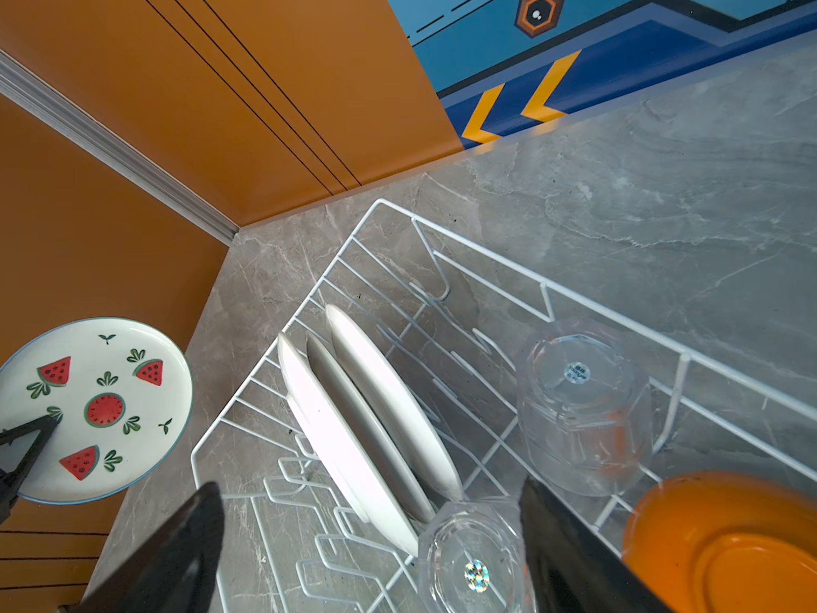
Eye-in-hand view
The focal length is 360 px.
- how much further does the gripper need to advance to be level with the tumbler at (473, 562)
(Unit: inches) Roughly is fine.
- 2 inches.
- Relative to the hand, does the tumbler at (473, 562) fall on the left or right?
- Right.
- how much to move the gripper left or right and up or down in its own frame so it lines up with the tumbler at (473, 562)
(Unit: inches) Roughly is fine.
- Right: 2 inches / down: 5 inches.
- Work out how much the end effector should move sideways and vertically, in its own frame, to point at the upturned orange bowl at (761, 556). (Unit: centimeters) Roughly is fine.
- Right: 18 centimeters / down: 8 centimeters.
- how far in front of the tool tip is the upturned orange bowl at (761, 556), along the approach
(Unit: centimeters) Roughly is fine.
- 3 centimeters.
